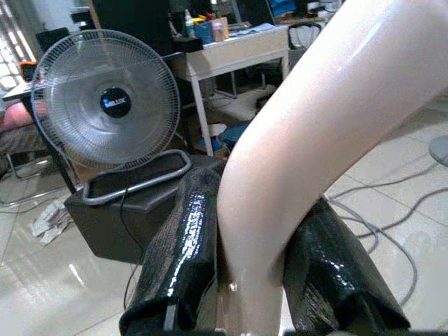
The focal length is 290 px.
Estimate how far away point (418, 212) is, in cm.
107.9
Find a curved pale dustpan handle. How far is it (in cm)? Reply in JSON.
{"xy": [91, 201], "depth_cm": 93.9}
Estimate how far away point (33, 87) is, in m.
0.805
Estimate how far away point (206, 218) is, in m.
0.067
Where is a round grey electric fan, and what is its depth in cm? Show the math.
Position in the image: (105, 94)
Edge pixels: (80, 31), (136, 189)
Apparent size = sqrt((136 - 80)^2 + (189 - 31)^2) = 168 px
Physical size ≈ 51.0 cm
Depth = focal length * physical size / apparent size = 290 * 51.0 / 168 = 88.0 cm
